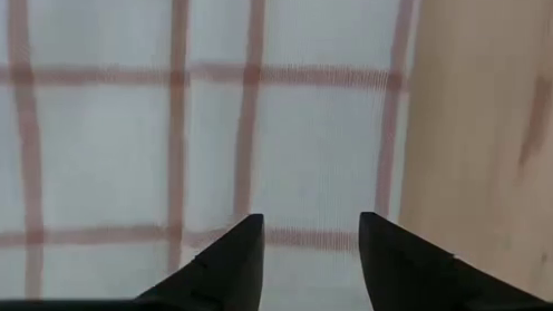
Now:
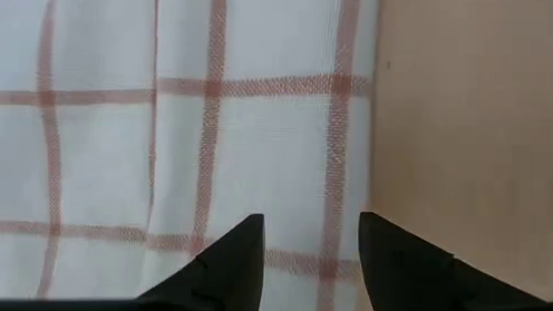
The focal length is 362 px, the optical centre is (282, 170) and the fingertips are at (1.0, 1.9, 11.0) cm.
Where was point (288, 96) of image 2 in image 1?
[336, 86]
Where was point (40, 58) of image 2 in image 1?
[10, 28]
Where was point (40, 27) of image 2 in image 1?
out of view
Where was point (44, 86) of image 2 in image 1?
[17, 63]
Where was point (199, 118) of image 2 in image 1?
[235, 106]
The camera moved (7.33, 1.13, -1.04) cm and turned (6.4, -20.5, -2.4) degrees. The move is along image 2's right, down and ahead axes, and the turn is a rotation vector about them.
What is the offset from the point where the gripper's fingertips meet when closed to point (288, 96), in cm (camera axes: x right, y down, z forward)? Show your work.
Same point in image 1: (336, 86)
Lens distortion: small
With the camera's turn undone = (336, 86) rotated by (-6.4, 20.5, 2.4) degrees = (483, 126)
Parallax in x = 483 - 288 = 195 px
Pixels from centre = 483 - 282 = 201 px
Depth = (focal length × move right - pixels from centre × move ahead) / parallax = (362 × 7.33 - 201 × (-1.04)) / 195 = (2653.46 - (-209.04)) / 195 = 2862.5 / 195 = 14.7 cm
Right of the camera = (x - centre x) × depth / focal length = (288 - 282) × 14.7 / 362 = 0.2 cm
Down from the camera = (y - centre y) × depth / focal length = (96 - 170) × 14.7 / 362 = -3.0 cm
From the fingertips = (right, down, depth) - fingertips = (0.2, -3.0, 14.7) - (1.0, 1.9, 11.0) = (-0.8, -4.9, 3.7) cm
Between the fingers? no
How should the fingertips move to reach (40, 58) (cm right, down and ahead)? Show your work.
Same point in image 1: (10, 28)
Lens distortion: small
With the camera's turn undone = (10, 28) rotated by (-6.4, 20.5, 2.4) degrees = (185, 85)
Parallax in x = 185 - 40 = 145 px
Pixels from centre = 185 - 282 = -97 px
Depth = (focal length × move right - pixels from centre × move ahead) / parallax = (362 × 7.33 - (-97) × (-1.04)) / 145 = (2653.46 - 100.88) / 145 = 2552.58 / 145 = 17.6 cm
Right of the camera = (x - centre x) × depth / focal length = (40 - 282) × 17.6 / 362 = -11.8 cm
Down from the camera = (y - centre y) × depth / focal length = (58 - 170) × 17.6 / 362 = -5.4 cm
From the fingertips = (right, down, depth) - fingertips = (-11.8, -5.4, 17.6) - (1.0, 1.9, 11.0) = (-12.8, -7.3, 6.6) cm
Between the fingers? no
